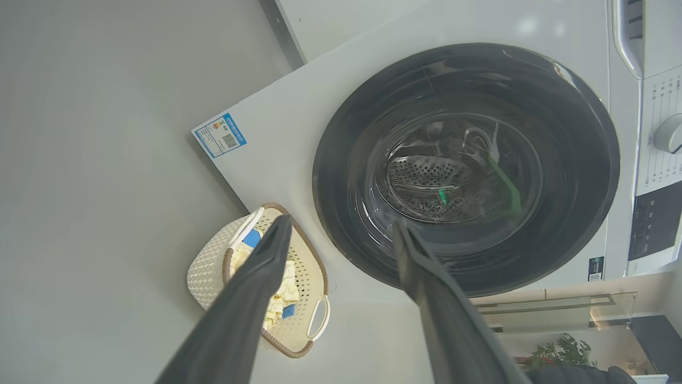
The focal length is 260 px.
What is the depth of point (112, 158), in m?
0.42
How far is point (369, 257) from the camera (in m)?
0.55
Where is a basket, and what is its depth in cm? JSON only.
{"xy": [290, 337], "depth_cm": 54.3}
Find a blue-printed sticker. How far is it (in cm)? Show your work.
Pixel: (221, 137)
Opposite edges: (212, 122), (228, 151)
Size in pixels = √((228 - 212)² + (151 - 122)²) = 33 px
Physical size ≈ 6.2 cm
Distance from the camera = focal length · physical size / size in pixels = 260 · 6.2 / 33 = 48.8 cm
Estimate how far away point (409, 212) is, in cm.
56.8
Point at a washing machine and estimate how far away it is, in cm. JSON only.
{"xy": [479, 124], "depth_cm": 41.1}
